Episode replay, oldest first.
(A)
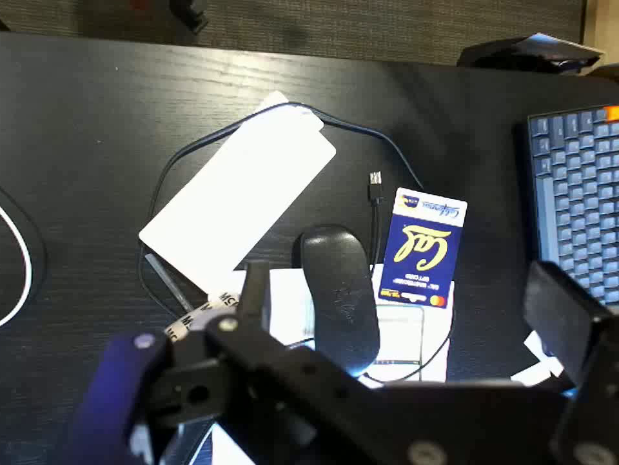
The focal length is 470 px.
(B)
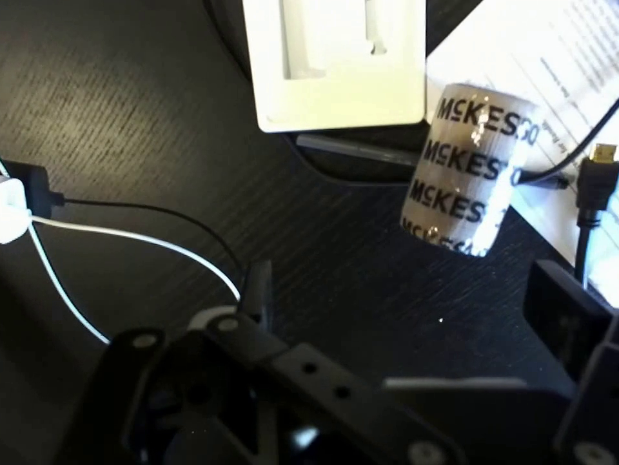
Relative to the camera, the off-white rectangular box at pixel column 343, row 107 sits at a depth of 255 mm.
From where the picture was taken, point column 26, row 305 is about 384 mm away.
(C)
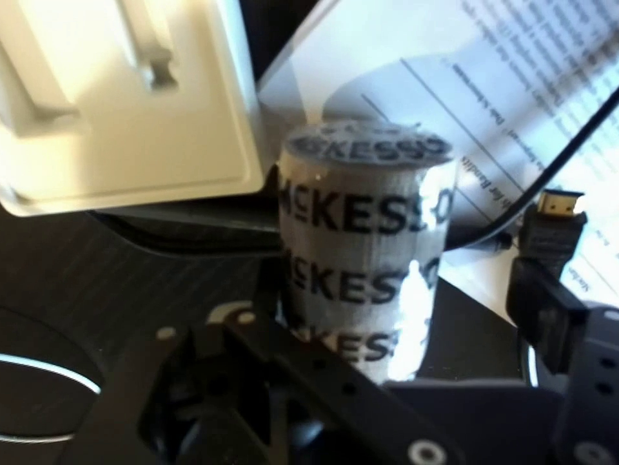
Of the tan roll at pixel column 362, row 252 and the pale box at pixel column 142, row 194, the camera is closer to the tan roll.
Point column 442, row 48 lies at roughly 136 mm from the camera.
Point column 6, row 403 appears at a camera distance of 284 mm.
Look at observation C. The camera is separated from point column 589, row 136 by 146 mm.
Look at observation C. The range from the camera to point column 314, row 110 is 149 mm.
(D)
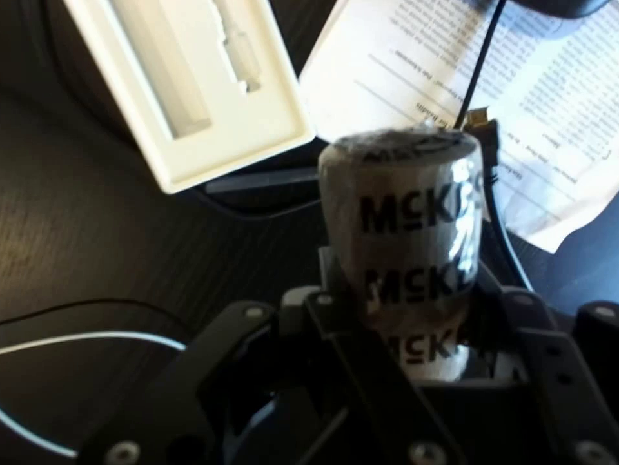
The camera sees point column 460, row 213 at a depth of 124 mm.
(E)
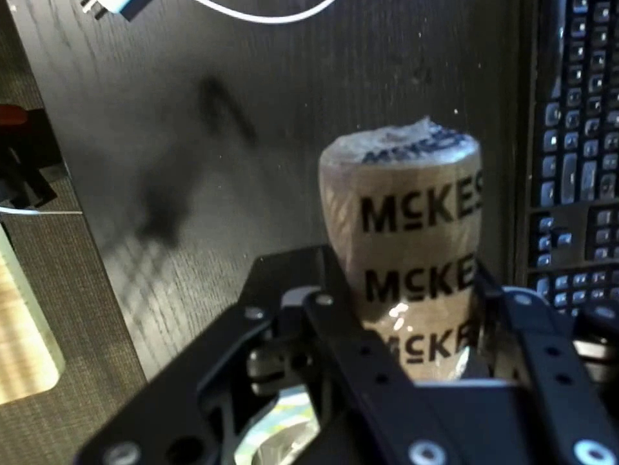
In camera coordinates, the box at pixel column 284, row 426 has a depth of 352 mm.
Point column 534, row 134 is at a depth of 429 mm.
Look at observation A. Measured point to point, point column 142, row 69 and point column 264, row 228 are 201 mm apart.
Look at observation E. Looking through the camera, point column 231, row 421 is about 104 mm away.
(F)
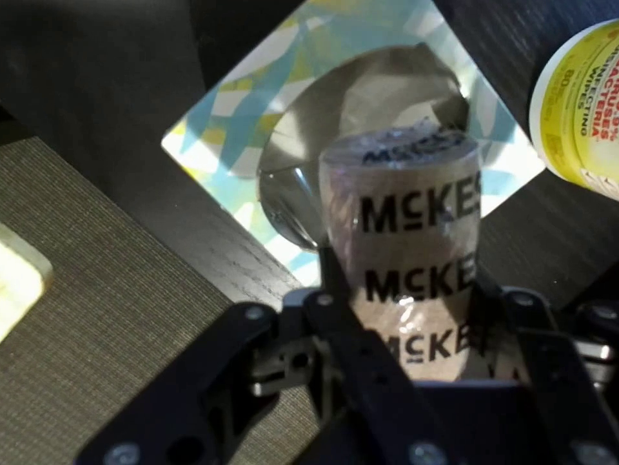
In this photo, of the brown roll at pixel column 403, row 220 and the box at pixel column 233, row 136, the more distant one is the box.
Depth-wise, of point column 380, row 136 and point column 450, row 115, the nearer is point column 380, row 136.
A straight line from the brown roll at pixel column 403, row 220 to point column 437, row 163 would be 18 mm long.
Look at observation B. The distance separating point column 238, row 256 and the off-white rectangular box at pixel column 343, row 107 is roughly 133 mm.
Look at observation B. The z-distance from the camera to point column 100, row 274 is 357 mm.
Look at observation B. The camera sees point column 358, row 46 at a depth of 245 mm.
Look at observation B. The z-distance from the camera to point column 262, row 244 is 325 mm.
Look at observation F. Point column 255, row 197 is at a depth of 197 mm.
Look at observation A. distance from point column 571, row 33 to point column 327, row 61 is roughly 1399 mm
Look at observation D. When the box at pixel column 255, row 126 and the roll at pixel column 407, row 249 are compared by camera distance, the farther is the box.
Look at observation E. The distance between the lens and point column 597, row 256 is 464 mm.
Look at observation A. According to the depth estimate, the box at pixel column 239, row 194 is 500 mm from the camera.
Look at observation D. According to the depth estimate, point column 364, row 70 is 266 mm from the camera.
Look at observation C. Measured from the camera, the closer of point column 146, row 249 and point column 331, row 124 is point column 331, row 124.
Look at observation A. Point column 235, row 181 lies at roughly 500 mm from the camera.
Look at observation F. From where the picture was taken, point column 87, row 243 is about 1131 mm away.
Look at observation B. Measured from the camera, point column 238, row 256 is 332 mm away.
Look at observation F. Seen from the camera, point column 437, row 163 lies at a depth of 128 mm.
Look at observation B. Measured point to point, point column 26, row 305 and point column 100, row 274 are 81 mm apart.
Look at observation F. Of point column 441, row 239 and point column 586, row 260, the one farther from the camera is point column 586, row 260.
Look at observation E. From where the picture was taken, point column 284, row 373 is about 119 mm away.
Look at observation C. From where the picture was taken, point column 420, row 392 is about 95 mm away.
